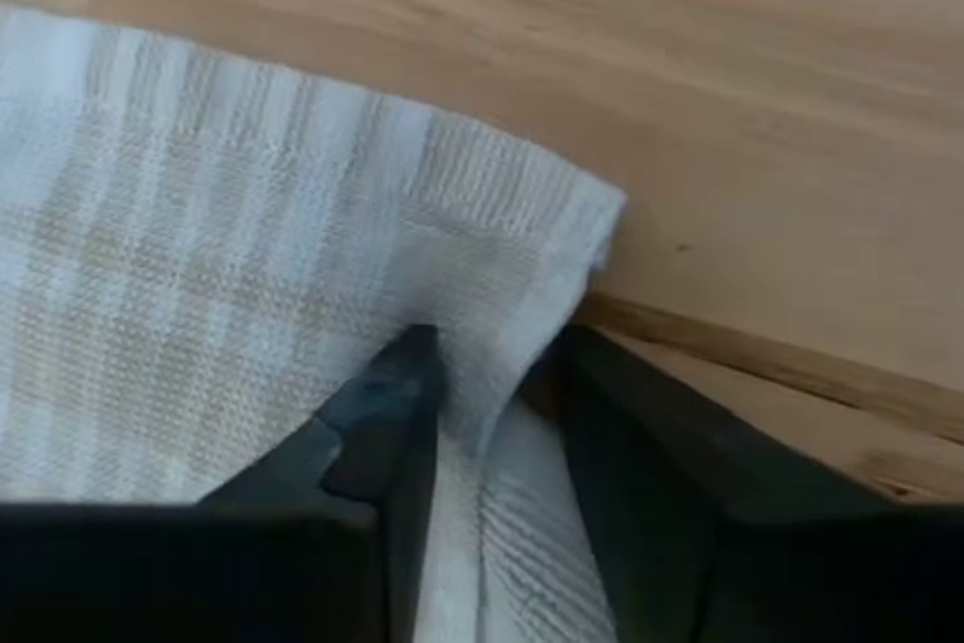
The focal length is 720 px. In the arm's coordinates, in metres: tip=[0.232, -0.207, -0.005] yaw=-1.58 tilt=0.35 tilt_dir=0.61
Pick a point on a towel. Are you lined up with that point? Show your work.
Towel: pixel (93, 230)
Spot straight below the gripper: (503, 368)
Gap right in the image ≈ -0.067 m
Gap up in the image ≈ 0.020 m
Image right, in the arm's axes = (cos(yaw), sin(yaw)) = (cos(-1.58), sin(-1.58)) = (-0.009, -1.000)
Image up, in the arm's axes = (-sin(yaw), cos(yaw)) = (1.000, -0.009)
Move = gap right * image right + gap up * image up = -0.067 * (-0.009, -1.000) + 0.020 * (1.000, -0.009) = (0.021, 0.067) m
New position = tip + move = (0.232, -0.207) + (0.021, 0.067) = (0.253, -0.140) m
Length of the move = sqrt(0.021^2 + 0.067^2) = 0.070 m
Lined up (within 0.02 m)? 0.070 >= 0.02, so no
